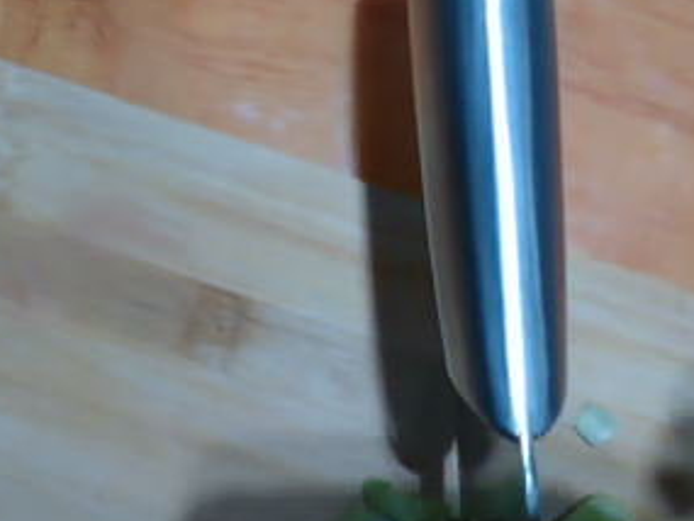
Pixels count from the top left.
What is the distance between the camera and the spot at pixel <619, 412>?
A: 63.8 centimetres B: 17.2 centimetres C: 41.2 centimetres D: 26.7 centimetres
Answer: D
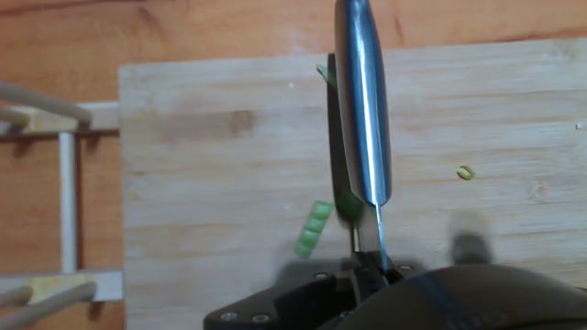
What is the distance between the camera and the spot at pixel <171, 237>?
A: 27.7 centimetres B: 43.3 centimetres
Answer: A
